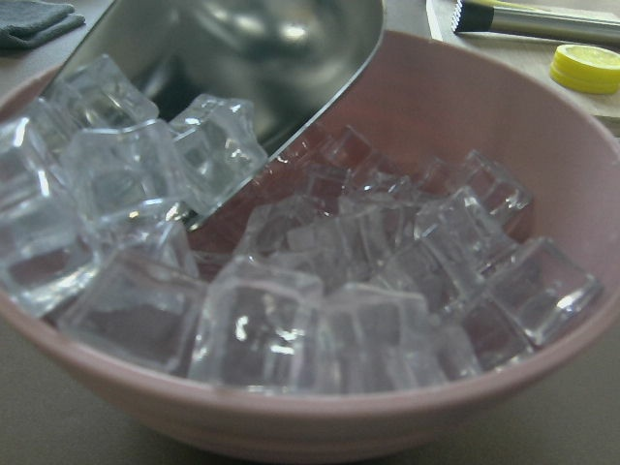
Tell me how far into the scene the spot at (579, 214) sits, measured from the camera.
=> 15.9 cm
Taking 4.3 cm as the threshold, is the spot at (110, 336) beyond it from the camera?
=> Yes
Measure the spot at (517, 261) to the spot at (579, 214), straight line.
=> 3.3 cm
Work out how far the spot at (4, 240) is from the camera's viewpoint.
=> 10.8 cm
